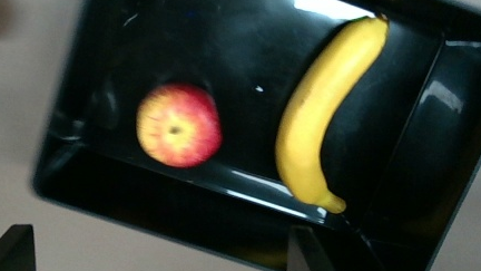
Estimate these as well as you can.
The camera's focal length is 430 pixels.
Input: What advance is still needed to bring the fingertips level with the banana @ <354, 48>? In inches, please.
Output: 8.3 in
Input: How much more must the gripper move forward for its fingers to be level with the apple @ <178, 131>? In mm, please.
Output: 191 mm
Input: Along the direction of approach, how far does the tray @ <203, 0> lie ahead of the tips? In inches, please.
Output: 9.8 in
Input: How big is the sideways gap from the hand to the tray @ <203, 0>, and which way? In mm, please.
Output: right by 24 mm
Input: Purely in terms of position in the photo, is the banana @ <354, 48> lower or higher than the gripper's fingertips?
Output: higher
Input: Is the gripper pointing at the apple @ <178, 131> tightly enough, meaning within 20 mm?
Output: yes
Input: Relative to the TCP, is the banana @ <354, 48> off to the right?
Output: yes
